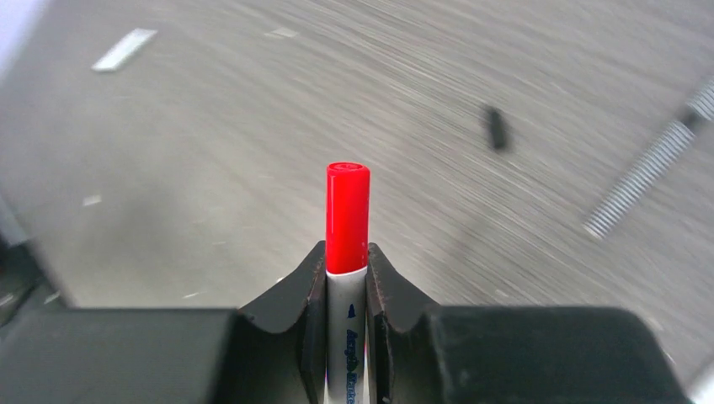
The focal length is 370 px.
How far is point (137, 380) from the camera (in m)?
0.030
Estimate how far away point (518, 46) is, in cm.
27.5
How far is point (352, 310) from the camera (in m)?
0.109
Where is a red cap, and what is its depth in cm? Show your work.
Position in the image: (348, 174)
Endpoints: (327, 218), (368, 218)
Span in pixels = 368 − 327 = 41 px
Actual span ≈ 1.2 cm
Depth = focal length × actual span / span in pixels = 370 × 1.2 / 41 = 10.8 cm
